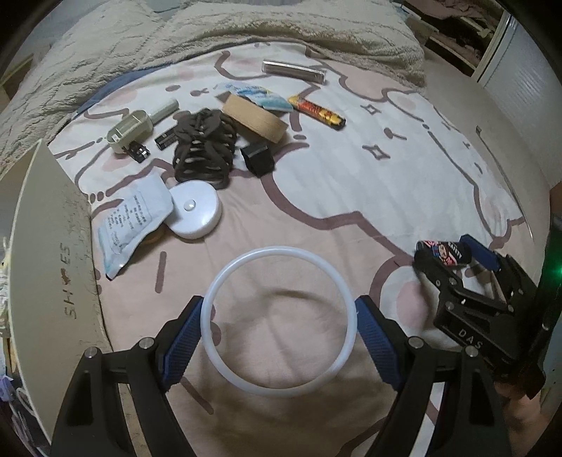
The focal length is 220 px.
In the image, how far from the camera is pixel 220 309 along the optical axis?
0.15 meters

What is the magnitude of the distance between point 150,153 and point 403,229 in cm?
28.7

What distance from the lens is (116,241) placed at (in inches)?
6.00

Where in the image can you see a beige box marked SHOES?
(48, 266)

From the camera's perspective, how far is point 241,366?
136 millimetres

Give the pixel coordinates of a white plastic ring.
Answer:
(279, 322)

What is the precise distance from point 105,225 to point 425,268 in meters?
0.30

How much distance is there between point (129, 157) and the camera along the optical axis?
204 millimetres

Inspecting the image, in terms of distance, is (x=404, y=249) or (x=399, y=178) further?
(x=399, y=178)

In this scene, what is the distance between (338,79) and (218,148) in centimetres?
27.6

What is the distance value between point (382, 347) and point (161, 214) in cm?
17.5

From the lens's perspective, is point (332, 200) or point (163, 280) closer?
point (163, 280)

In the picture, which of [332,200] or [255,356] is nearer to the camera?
[255,356]

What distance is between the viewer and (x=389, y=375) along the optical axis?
0.06 meters

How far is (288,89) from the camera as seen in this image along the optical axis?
0.26m

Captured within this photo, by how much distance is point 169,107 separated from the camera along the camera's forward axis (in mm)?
222

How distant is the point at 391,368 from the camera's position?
0.06 m

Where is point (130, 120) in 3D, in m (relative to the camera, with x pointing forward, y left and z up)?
(0.196, 0.190, 0.155)

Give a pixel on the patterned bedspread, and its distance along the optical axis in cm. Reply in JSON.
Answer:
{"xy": [351, 168], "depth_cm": 20.6}

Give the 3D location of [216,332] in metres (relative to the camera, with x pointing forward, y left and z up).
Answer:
(0.144, 0.046, -0.066)
